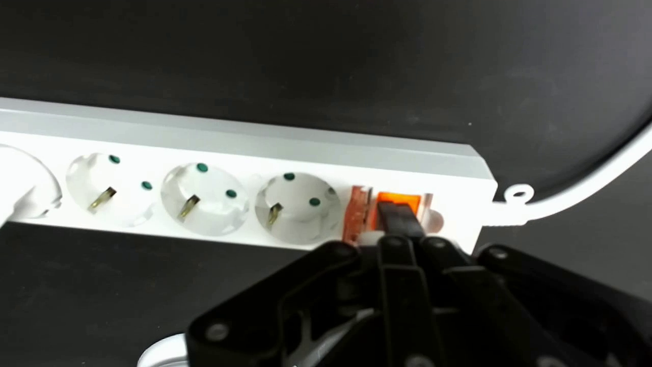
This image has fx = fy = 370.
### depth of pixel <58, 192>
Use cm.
About 16.8 centimetres.

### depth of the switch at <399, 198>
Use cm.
About 16.8 centimetres.

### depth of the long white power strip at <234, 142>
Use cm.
About 16.7 centimetres.

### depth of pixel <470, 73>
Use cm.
About 17.4 centimetres.

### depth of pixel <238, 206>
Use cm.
About 18.7 centimetres.

